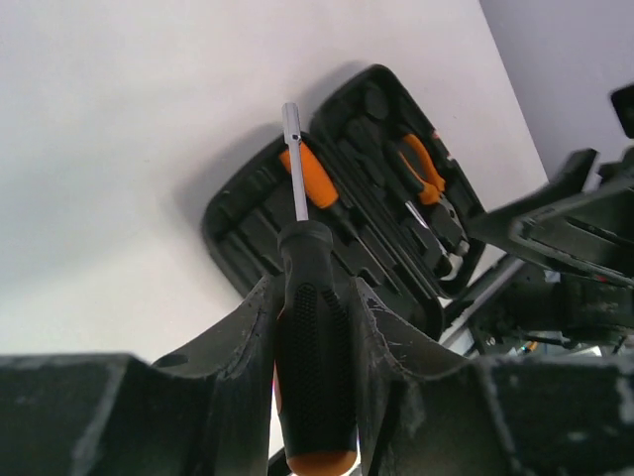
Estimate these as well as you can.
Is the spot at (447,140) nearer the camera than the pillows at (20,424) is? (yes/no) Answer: Can't see any pillows.
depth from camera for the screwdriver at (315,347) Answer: 4.7 inches.
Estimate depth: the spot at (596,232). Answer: 9.2 inches.
